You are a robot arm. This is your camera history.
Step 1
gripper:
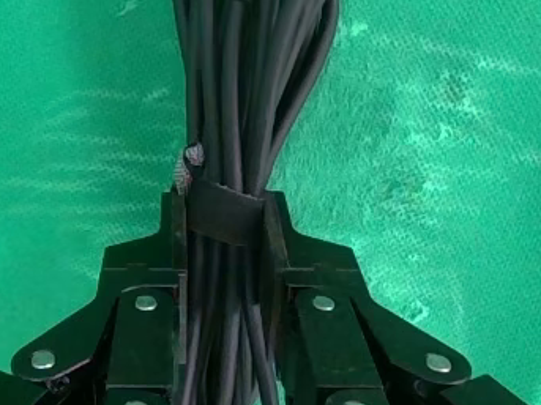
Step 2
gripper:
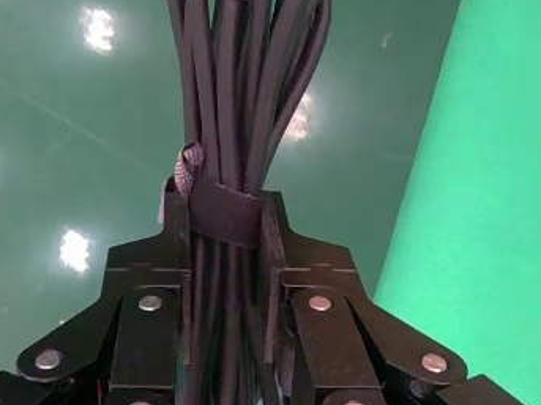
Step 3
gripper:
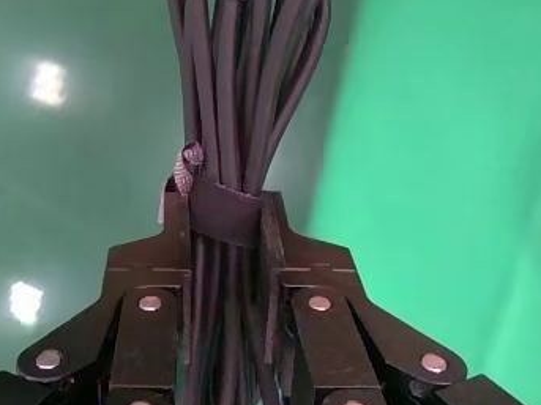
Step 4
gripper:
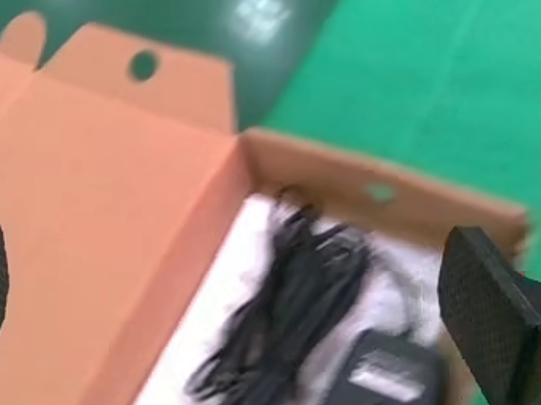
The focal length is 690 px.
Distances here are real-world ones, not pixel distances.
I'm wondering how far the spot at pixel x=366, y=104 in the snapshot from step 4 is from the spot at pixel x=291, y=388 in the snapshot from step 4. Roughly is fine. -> 0.20 m
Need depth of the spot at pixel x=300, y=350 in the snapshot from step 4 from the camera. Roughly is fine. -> 0.39 m
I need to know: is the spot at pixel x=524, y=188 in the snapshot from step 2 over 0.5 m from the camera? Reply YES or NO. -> NO
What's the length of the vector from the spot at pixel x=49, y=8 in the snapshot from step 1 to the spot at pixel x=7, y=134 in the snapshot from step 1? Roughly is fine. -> 0.03 m
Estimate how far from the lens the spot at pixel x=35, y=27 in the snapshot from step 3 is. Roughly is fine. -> 0.53 m
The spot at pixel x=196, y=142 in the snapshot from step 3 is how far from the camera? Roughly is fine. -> 0.15 m
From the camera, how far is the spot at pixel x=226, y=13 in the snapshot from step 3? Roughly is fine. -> 0.14 m
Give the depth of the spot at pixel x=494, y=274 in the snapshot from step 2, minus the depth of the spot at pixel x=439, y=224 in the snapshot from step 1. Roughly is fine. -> 0.21 m
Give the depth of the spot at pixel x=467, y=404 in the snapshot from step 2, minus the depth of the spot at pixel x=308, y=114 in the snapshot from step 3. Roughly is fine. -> -0.30 m
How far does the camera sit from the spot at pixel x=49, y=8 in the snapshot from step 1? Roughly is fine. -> 0.17 m
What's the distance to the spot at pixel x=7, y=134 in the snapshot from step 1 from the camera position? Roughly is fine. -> 0.18 m
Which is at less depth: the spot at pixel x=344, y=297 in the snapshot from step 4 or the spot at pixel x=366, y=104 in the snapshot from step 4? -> the spot at pixel x=344, y=297 in the snapshot from step 4
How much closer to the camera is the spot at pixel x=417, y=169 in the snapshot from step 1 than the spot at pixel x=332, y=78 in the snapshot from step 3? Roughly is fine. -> 0.20 m
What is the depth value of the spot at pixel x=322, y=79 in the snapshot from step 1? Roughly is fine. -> 0.18 m
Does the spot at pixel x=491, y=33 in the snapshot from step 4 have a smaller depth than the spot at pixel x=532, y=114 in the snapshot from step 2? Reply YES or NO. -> NO
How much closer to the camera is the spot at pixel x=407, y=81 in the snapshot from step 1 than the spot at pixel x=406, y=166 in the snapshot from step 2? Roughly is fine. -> 0.24 m
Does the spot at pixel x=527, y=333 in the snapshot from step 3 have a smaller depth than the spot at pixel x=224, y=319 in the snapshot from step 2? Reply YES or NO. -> NO
